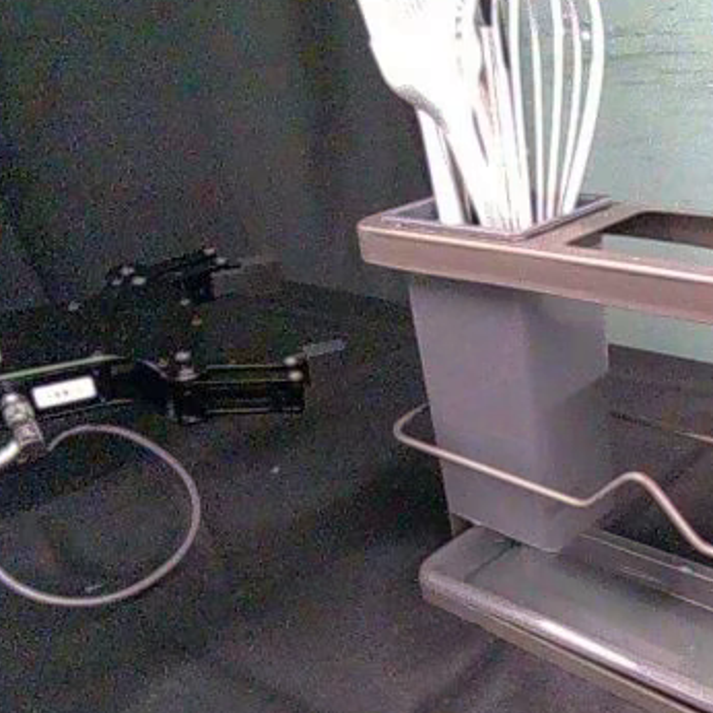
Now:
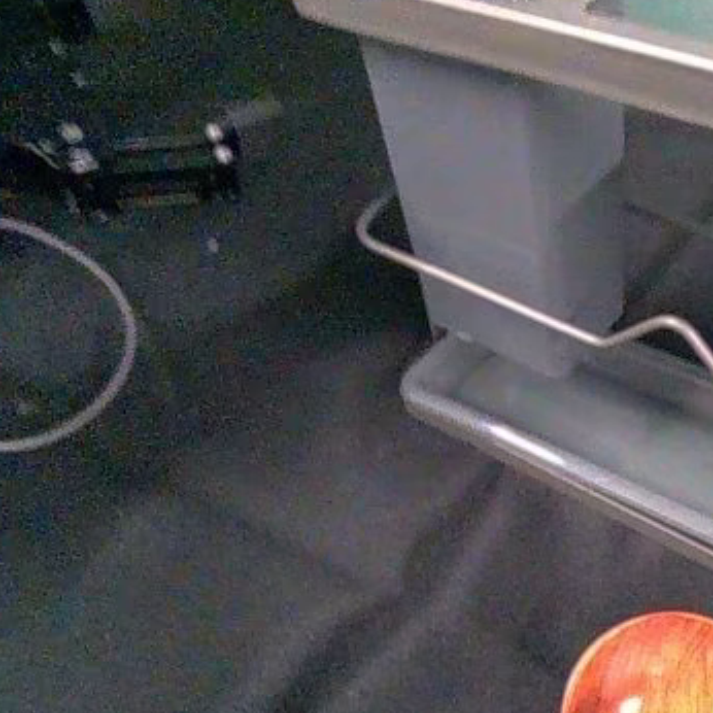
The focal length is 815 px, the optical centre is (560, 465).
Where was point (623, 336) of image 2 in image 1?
[600, 495]
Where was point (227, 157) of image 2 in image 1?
[298, 377]
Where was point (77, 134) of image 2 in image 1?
[186, 356]
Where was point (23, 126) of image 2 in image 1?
[148, 351]
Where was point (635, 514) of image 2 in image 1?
[621, 679]
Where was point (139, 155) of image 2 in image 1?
[230, 371]
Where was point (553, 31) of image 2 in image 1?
[540, 256]
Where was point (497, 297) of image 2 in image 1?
[501, 473]
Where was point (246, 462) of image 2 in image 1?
[274, 635]
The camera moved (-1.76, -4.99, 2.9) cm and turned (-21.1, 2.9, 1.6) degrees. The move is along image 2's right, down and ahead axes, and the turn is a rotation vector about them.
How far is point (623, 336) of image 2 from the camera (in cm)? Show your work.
In image 1: (600, 495)
Lens distortion: small
With the camera's turn undone = (600, 495) rotated by (21.1, -2.9, -1.6) degrees = (556, 184)
Disparity in y = 184 - 336 = -152 px
Pixels from centre = 184 - 465 = -281 px
Depth = (focal length * move down - pixels from centre * move ahead) / disparity = (815 * (-4.99) - (-281) * 2.9) / (-152) = (-4066.85 - (-814.9)) / (-152) = -3251.95 / (-152) = 21.4 cm
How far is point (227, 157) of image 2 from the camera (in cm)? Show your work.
In image 1: (298, 377)
Lens distortion: small
With the camera's turn undone = (298, 377) rotated by (21.1, -2.9, -1.6) degrees = (210, 49)
Disparity in y = 49 - 157 = -108 px
Pixels from centre = 49 - 465 = -416 px
Depth = (focal length * move down - pixels from centre * move ahead) / disparity = (815 * (-4.99) - (-416) * 2.9) / (-108) = (-4066.85 - (-1206.4)) / (-108) = -2860.45 / (-108) = 26.5 cm
